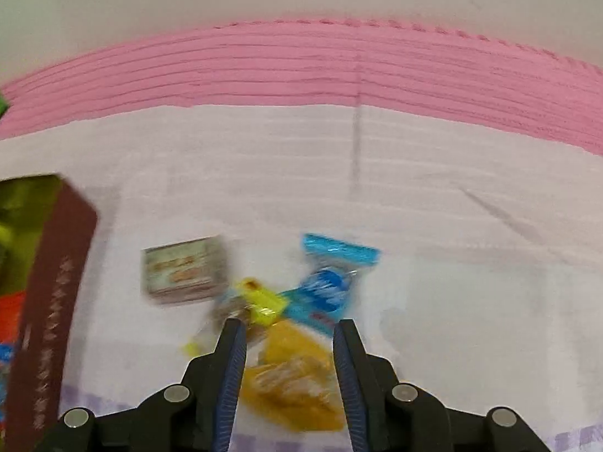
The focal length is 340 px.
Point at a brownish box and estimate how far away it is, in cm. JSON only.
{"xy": [185, 272], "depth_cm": 18.9}
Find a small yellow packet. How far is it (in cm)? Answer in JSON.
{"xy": [260, 302], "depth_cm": 18.0}
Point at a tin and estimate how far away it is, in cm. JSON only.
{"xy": [52, 308], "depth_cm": 18.6}
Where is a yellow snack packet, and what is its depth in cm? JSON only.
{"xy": [296, 374], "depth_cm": 15.0}
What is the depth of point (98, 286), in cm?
21.7
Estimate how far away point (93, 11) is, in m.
0.308
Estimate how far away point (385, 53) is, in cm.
28.9
